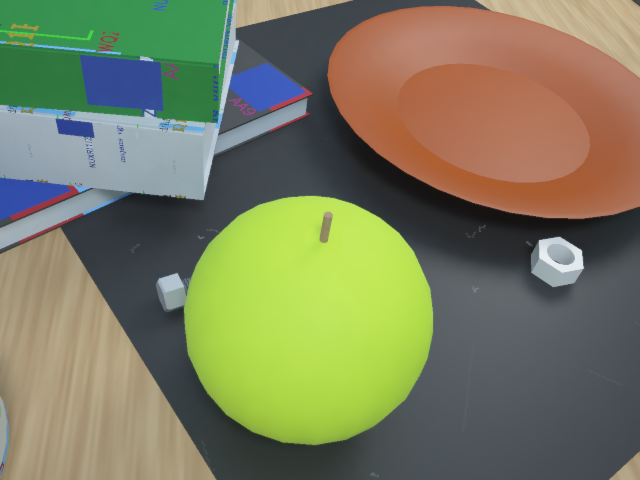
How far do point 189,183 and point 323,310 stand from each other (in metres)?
0.117

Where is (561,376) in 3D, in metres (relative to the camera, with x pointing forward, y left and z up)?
(0.253, -0.094, -0.053)

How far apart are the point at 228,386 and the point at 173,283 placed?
7.3 centimetres

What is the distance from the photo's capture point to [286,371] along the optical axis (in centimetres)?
17.3

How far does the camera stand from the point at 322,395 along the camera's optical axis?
0.175m

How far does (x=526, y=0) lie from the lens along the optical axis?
0.482m

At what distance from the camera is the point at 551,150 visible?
13.69 inches

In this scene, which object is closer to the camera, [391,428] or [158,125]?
[391,428]

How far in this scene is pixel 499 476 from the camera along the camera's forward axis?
0.221 m

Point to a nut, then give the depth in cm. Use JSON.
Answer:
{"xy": [561, 256], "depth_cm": 29.3}

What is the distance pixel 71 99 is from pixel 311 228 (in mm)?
119

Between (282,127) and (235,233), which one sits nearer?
(235,233)

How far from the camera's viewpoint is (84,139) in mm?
252

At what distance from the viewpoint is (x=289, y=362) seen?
0.173 metres

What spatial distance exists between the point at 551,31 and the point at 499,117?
9.0cm

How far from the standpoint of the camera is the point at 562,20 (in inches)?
18.37

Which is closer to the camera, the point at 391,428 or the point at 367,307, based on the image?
the point at 367,307

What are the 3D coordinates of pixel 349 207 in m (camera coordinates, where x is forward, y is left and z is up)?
(0.202, -0.009, 0.010)
